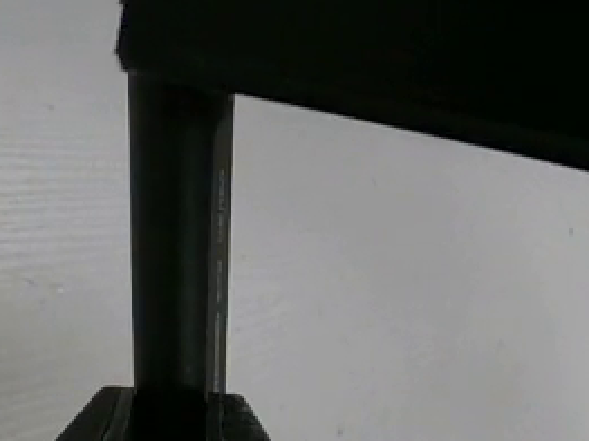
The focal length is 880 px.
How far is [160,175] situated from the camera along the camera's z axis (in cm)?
13.9

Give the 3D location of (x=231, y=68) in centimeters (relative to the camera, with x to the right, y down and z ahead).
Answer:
(-0.9, -2.1, 12.5)

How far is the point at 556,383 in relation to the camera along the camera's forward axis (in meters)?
0.520

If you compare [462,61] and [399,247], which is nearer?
[462,61]

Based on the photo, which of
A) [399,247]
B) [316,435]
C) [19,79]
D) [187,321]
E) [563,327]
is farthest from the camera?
[563,327]

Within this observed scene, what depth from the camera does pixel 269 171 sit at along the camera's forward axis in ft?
1.286

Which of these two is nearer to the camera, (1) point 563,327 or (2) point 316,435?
(2) point 316,435

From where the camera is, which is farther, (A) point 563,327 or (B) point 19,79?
(A) point 563,327

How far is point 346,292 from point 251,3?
29.1cm

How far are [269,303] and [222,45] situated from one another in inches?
9.88

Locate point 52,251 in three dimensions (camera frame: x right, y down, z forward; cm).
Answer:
(-8.4, 1.1, 30.0)

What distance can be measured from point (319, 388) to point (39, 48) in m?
0.179

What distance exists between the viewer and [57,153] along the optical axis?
313 millimetres

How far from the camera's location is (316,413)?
0.370 metres

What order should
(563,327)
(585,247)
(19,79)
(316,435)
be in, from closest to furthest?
(19,79), (316,435), (563,327), (585,247)

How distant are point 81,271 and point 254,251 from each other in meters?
0.087

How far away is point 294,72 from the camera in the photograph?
0.123 metres

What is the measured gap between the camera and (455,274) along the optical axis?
1.555ft

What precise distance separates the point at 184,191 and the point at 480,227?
15.17 inches

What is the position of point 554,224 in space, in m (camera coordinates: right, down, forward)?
(0.161, 0.004, 0.570)

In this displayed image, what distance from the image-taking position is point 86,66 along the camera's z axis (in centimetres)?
33.5

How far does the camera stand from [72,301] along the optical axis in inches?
11.80

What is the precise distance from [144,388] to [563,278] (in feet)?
1.506
